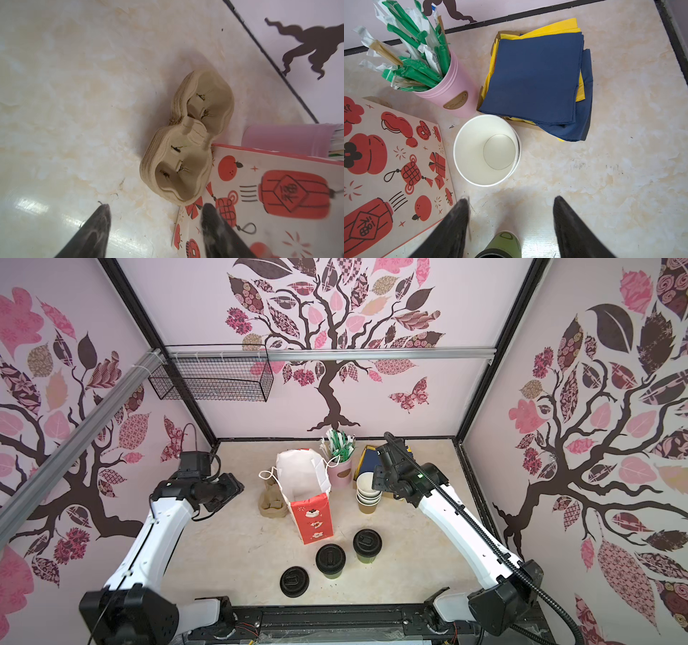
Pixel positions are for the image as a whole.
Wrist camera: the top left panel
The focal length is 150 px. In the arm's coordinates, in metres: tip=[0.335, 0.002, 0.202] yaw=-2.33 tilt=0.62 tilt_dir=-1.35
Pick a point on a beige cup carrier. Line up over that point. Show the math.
Beige cup carrier: at (186, 143)
Going straight down, the gripper lands at: (112, 162)
Gap right in the picture ≈ 0.113 m
Gap up in the picture ≈ 0.032 m
Picture right, in the arm's axes = (cos(yaw), sin(yaw)) = (cos(-2.33), sin(-2.33)) = (-0.688, -0.725)
Picture up, in the arm's axes = (-sin(yaw), cos(yaw)) = (0.725, -0.688)
Move = gap right × picture right + gap up × picture up = 0.113 × (-0.688, -0.725) + 0.032 × (0.725, -0.688) = (-0.055, -0.104) m
Target = tip + move = (0.335, 0.002) + (-0.055, -0.104) = (0.280, -0.102) m
Length of the move = √((-0.055)² + (-0.104)²) = 0.118 m
Lined up to begin with (within 0.02 m)? 0.118 ≥ 0.02, so no
